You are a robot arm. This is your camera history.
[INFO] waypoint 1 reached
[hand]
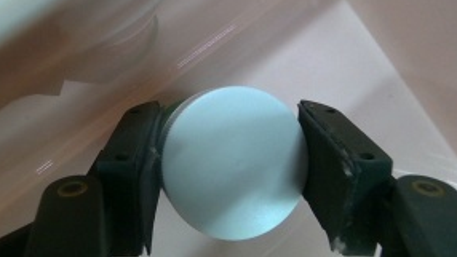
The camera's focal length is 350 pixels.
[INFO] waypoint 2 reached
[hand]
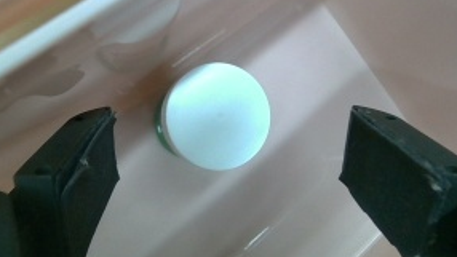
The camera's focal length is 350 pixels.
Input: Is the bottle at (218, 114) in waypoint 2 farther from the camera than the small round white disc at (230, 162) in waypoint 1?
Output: yes
